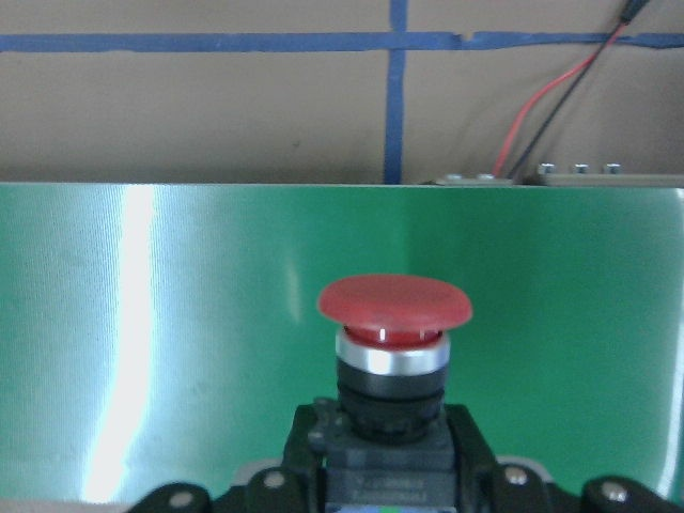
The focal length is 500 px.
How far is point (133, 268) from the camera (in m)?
0.225
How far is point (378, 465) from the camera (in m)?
0.128
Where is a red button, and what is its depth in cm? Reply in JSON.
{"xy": [386, 310], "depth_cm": 13.1}
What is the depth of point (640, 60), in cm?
27.6
